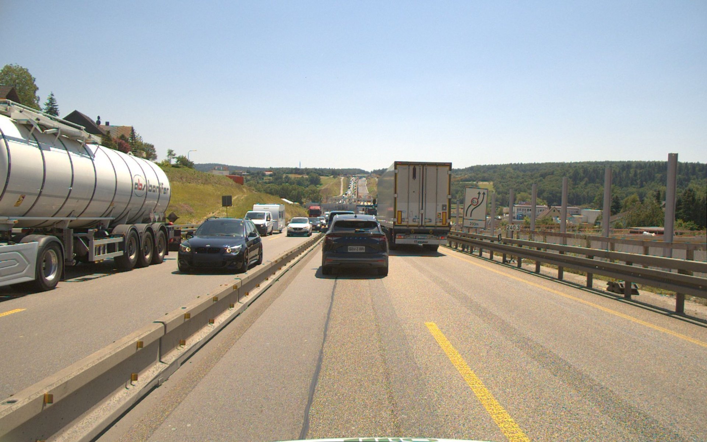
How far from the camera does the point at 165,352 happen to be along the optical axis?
575 cm

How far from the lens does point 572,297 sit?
1217 centimetres

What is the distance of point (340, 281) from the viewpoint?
14.2 metres

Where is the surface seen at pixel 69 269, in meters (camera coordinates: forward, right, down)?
(12.88, -6.27, 1.07)

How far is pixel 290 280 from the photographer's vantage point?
14.6m

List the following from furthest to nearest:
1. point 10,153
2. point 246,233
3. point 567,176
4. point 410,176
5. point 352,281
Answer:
point 567,176, point 410,176, point 246,233, point 352,281, point 10,153

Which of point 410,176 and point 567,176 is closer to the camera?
point 410,176

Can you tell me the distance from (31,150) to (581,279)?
1340 centimetres

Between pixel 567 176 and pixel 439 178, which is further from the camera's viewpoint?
pixel 567 176

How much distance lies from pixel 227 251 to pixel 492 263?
377 inches

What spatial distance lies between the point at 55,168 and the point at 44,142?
1.85 feet

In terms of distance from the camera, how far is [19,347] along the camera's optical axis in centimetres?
679

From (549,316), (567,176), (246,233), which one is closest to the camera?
(549,316)

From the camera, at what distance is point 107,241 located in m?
17.3

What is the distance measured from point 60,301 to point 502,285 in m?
9.48

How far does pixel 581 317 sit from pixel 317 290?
5.31 m

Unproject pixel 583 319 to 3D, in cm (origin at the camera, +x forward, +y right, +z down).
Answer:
(943, 355, 154)

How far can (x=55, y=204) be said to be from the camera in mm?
12671

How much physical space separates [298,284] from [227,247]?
389 cm

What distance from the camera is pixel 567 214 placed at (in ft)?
98.3

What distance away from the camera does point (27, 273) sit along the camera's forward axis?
10.8 metres

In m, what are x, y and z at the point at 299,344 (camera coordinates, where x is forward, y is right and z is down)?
(7.14, -0.71, 1.45)

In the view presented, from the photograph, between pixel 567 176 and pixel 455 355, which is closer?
pixel 455 355
